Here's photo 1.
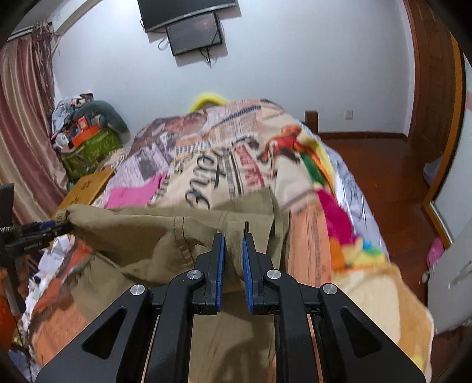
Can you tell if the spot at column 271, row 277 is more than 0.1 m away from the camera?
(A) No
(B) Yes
A

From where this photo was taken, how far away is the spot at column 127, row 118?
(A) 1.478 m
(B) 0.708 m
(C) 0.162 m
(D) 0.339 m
A

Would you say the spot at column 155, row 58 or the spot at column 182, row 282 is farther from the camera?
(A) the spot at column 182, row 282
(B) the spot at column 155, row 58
B

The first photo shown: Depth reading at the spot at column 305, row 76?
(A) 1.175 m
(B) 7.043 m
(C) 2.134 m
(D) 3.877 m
A

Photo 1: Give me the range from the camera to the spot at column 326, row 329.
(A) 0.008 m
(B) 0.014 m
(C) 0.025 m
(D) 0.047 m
D

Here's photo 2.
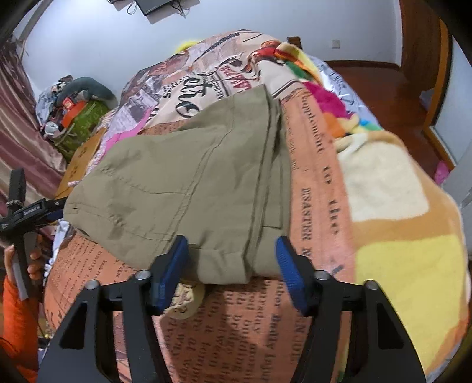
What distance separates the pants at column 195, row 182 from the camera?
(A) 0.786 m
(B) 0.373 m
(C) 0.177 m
C

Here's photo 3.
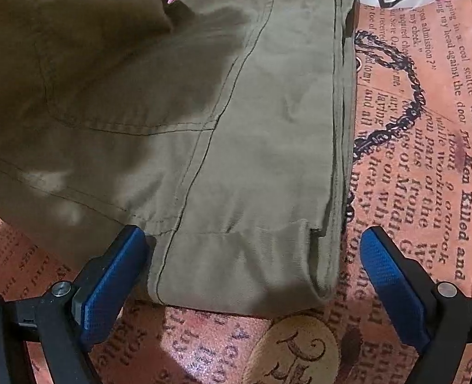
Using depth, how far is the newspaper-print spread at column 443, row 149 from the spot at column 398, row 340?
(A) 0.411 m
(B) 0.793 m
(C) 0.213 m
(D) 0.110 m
D

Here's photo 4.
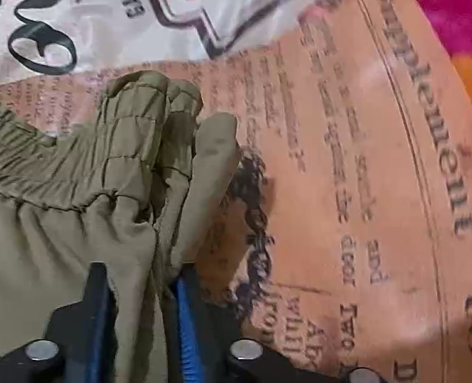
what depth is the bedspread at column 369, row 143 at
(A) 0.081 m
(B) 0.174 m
B

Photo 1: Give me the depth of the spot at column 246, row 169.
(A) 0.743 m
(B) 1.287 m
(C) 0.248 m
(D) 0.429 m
D

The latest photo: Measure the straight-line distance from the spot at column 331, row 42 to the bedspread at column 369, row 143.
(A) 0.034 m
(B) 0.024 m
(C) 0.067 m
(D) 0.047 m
C

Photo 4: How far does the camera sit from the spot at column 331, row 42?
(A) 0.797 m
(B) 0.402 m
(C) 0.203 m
C

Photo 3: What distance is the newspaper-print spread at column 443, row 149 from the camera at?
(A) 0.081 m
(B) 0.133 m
B

